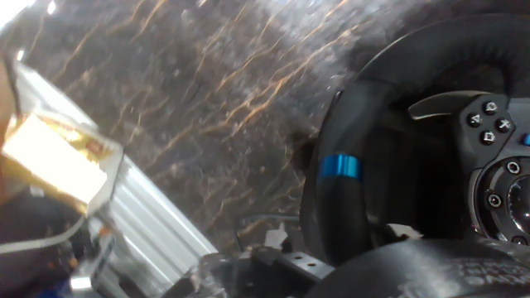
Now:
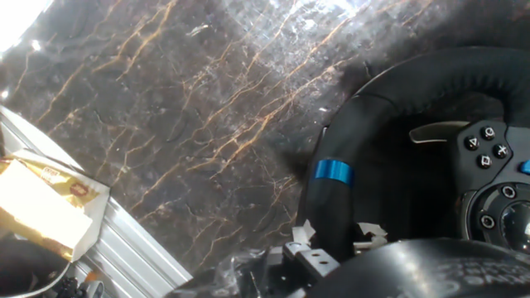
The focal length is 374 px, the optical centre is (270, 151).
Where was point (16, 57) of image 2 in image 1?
[30, 17]
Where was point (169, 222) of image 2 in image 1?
[181, 182]
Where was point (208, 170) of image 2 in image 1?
[220, 133]
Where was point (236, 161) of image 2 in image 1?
[248, 124]
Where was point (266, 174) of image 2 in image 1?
[277, 138]
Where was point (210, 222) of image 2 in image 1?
[221, 183]
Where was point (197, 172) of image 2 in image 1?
[210, 135]
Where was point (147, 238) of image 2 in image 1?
[160, 198]
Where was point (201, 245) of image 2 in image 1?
[212, 206]
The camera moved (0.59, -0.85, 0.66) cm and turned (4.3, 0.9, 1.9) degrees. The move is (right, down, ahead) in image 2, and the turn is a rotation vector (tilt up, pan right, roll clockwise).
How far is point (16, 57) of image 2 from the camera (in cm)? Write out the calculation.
In image 1: (30, 17)
Lens distortion: small
Corrected for the turn = (30, 17) rotated by (-4.3, -0.9, -1.9) degrees = (23, 55)
Parallax in x = 23 − 16 = 7 px, too small to triangulate
Depth ≈ 41.3 cm
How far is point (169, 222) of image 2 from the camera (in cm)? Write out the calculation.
In image 1: (181, 182)
Lens distortion: small
Corrected for the turn = (181, 182) rotated by (-4.3, -0.9, -1.9) degrees = (175, 214)
Parallax in y = 214 − 222 = -8 px, too small to triangulate
Depth ≈ 46.1 cm
